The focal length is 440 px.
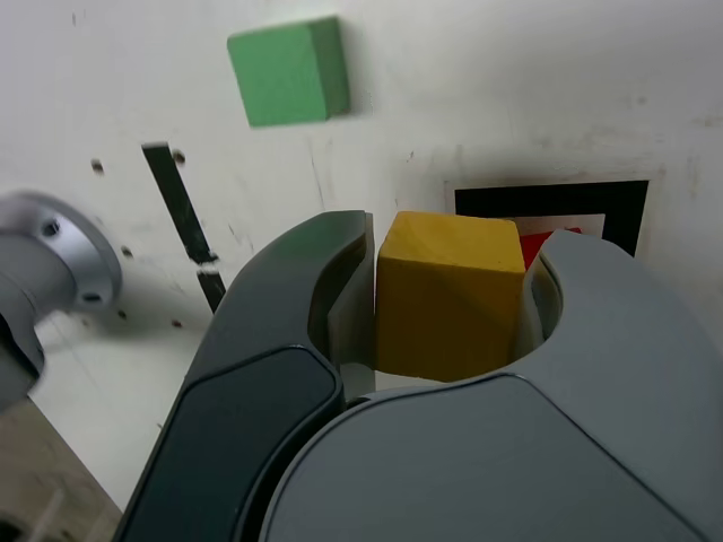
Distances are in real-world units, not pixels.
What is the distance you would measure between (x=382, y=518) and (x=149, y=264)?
1.060 ft

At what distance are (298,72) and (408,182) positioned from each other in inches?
3.39

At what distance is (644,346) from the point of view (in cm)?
6.9

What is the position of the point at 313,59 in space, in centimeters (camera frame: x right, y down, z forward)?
(-1.9, -9.1, 18.8)

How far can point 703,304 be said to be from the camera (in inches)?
9.79

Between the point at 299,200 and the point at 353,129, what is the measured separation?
0.057 meters

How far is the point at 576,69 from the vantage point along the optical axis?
19.7 centimetres

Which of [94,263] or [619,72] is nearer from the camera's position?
[619,72]

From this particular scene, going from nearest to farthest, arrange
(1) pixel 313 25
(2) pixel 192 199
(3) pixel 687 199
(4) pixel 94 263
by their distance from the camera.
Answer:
(1) pixel 313 25
(3) pixel 687 199
(2) pixel 192 199
(4) pixel 94 263

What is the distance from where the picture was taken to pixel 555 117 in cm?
21.1

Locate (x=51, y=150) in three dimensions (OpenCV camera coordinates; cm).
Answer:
(-20.3, -8.0, 28.9)

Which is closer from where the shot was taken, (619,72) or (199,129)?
(619,72)

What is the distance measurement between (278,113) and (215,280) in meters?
0.161

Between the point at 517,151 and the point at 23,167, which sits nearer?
the point at 517,151

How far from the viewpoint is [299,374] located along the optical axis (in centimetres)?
7.2

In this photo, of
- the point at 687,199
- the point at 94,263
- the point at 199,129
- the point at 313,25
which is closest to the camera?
the point at 313,25

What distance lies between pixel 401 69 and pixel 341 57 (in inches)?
1.17

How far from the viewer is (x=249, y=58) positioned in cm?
19.0

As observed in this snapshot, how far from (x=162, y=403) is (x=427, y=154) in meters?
0.361

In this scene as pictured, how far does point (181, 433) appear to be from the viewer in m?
0.065

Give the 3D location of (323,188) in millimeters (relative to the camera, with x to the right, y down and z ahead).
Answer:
(-20, -50, 262)

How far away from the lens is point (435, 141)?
0.231 metres

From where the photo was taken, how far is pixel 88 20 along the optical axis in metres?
0.234
